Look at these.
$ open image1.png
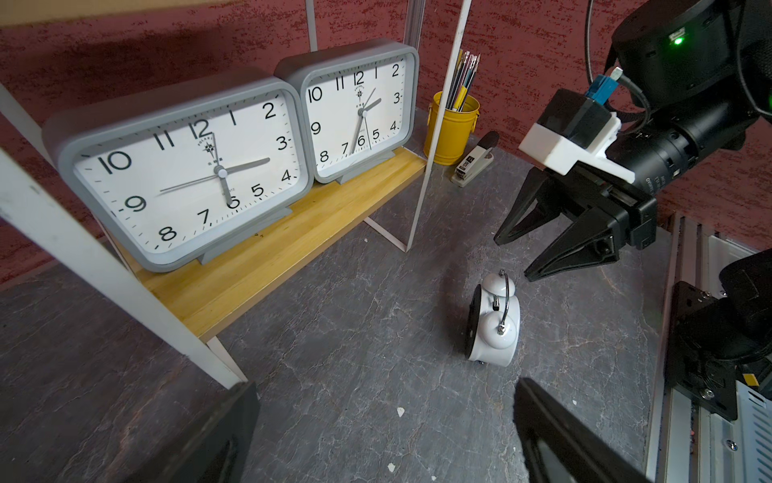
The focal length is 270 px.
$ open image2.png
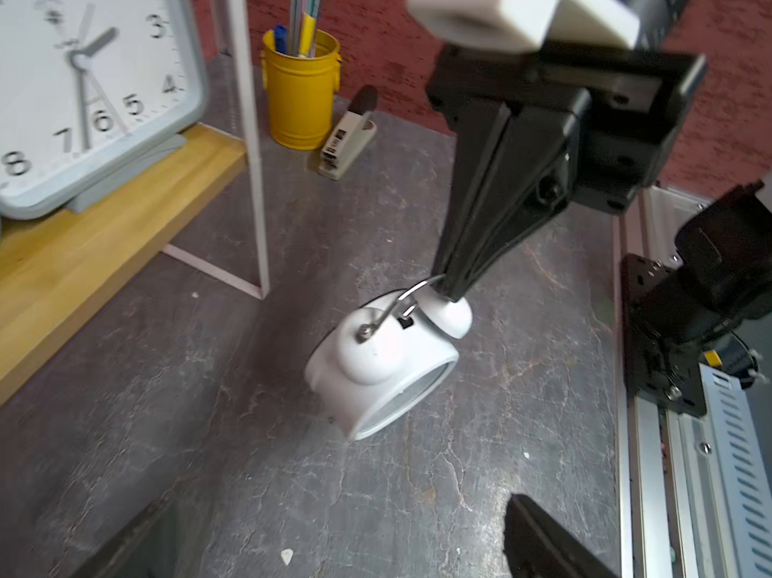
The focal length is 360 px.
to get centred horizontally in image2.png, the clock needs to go right.
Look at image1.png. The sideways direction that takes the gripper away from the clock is right.
